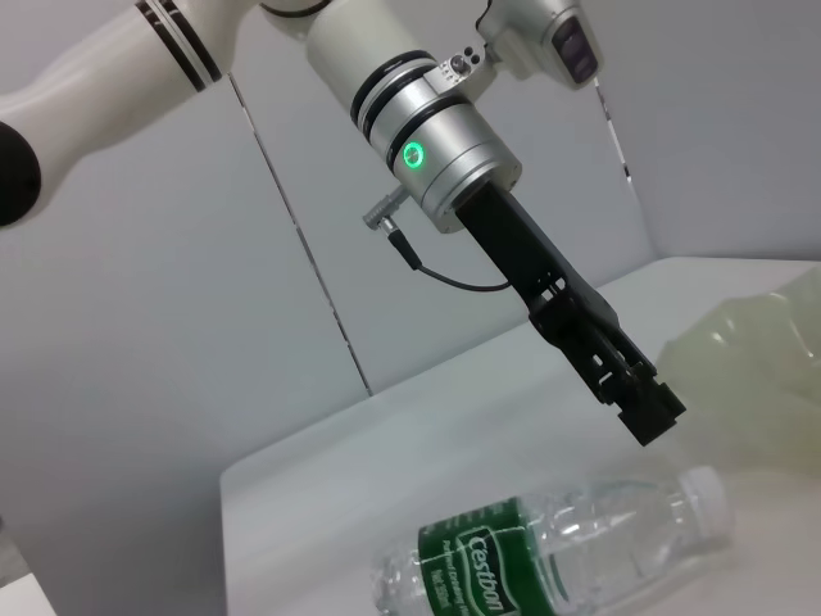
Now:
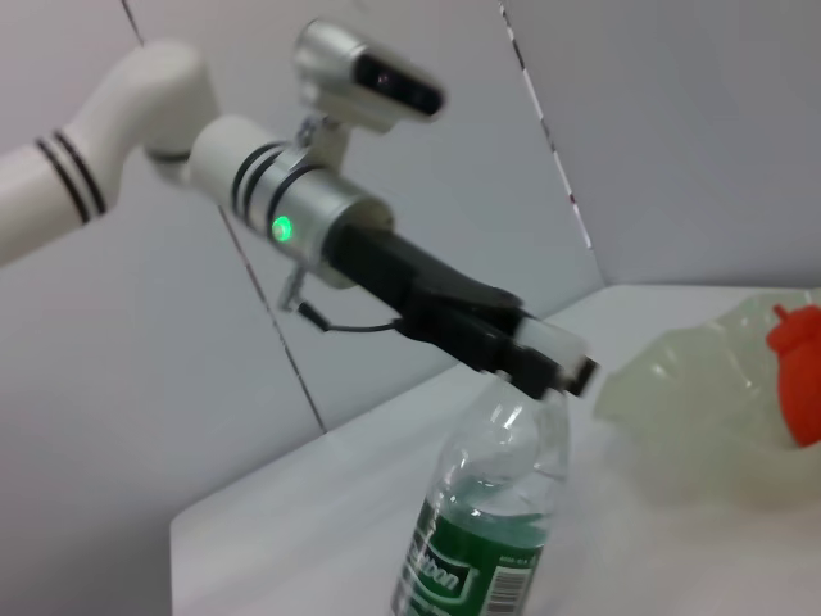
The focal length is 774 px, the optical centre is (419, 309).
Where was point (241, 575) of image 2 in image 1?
[292, 529]
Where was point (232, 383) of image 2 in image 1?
[282, 345]
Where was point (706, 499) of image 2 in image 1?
[766, 467]
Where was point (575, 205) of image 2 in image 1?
[629, 178]
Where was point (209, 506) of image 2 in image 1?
[258, 464]
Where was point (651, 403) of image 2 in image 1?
[709, 371]
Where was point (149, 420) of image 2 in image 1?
[201, 379]
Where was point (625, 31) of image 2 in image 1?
out of view
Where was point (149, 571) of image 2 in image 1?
[198, 526]
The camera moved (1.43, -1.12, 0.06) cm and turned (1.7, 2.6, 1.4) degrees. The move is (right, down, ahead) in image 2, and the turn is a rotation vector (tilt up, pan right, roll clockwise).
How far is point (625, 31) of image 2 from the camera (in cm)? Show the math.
Same point in image 1: out of view, so can't triangulate
Depth by eye ~ 75.7 cm
